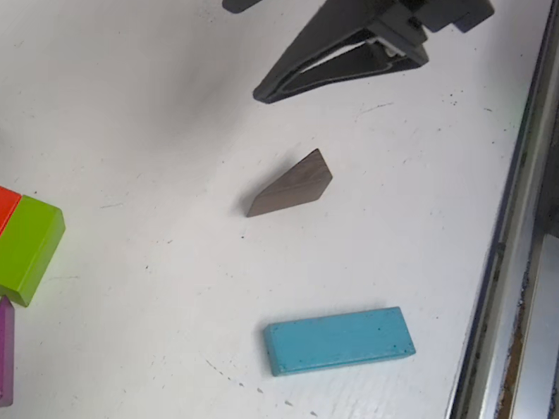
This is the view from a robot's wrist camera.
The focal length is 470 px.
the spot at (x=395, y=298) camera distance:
36 centimetres
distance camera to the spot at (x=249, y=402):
30 centimetres
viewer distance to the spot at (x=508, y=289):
40 centimetres
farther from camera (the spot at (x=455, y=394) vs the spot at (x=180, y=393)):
the spot at (x=455, y=394)
